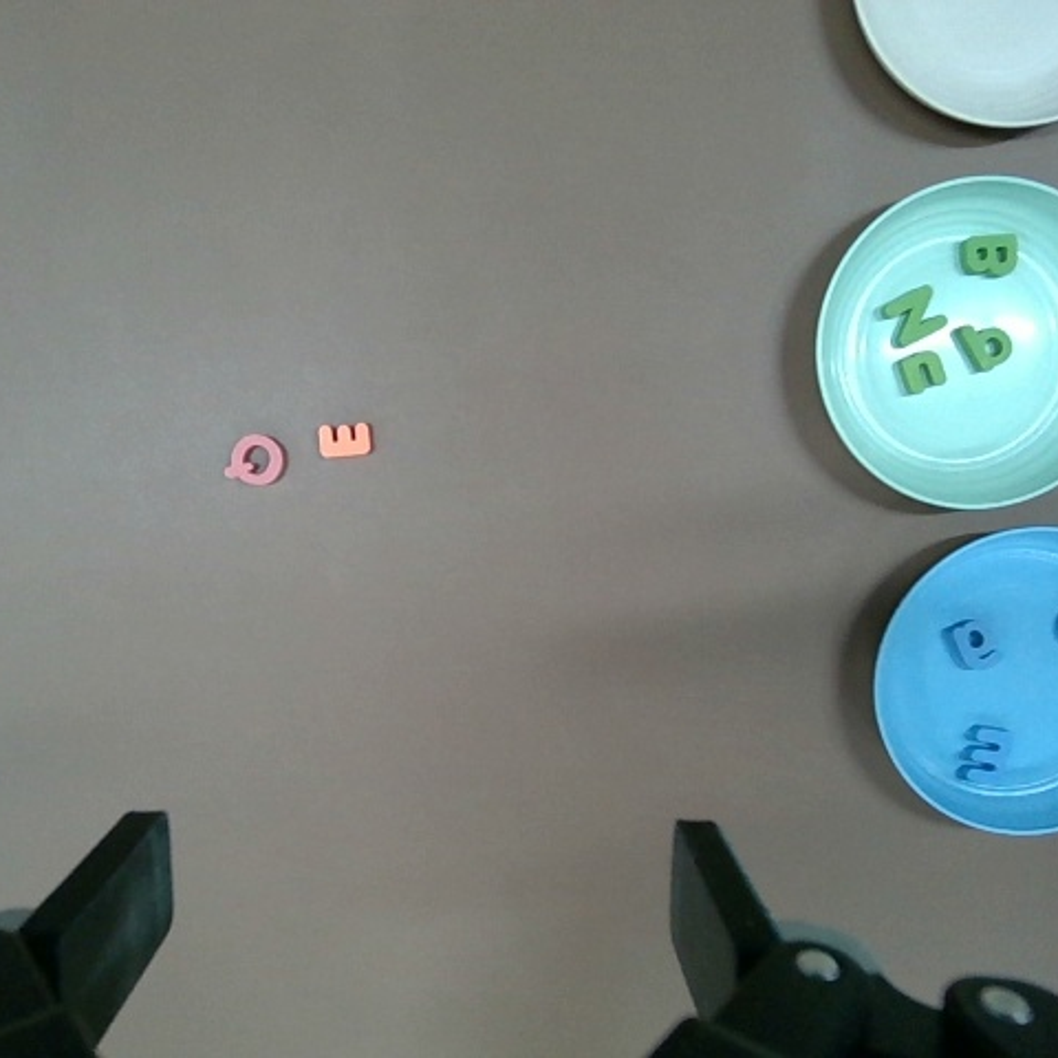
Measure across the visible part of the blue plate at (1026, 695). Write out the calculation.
Real size: about 19.7 cm
Edge pixels: (1024, 530), (1024, 834)
Size in pixels = 834 - 530 = 304 px
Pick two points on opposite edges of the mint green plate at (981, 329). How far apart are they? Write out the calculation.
Real size: about 19.8 cm
Edge pixels: (980, 177), (980, 508)
Size in pixels = 508 - 177 = 331 px
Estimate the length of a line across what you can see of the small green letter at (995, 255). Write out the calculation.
Real size: about 3.4 cm
Edge pixels: (962, 255), (1017, 255)
Size in pixels = 1017 - 962 = 55 px
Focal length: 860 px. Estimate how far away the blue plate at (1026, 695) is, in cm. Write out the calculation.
Distance = focal length * real size / size in pixels = 860 * 19.7 / 304 = 55.7 cm
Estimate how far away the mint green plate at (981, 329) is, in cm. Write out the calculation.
Distance = focal length * real size / size in pixels = 860 * 19.8 / 331 = 51.4 cm
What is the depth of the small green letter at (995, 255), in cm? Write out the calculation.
Distance = focal length * real size / size in pixels = 860 * 3.4 / 55 = 53.2 cm
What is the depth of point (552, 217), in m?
0.534
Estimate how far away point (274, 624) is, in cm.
56.5
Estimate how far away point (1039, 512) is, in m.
0.547
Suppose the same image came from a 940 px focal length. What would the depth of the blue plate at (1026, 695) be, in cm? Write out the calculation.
Distance = focal length * real size / size in pixels = 940 * 19.7 / 304 = 60.9 cm
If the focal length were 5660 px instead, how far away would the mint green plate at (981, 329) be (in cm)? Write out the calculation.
Distance = focal length * real size / size in pixels = 5660 * 19.8 / 331 = 338.6 cm
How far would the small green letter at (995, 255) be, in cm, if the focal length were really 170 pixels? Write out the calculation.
Distance = focal length * real size / size in pixels = 170 * 3.4 / 55 = 10.5 cm
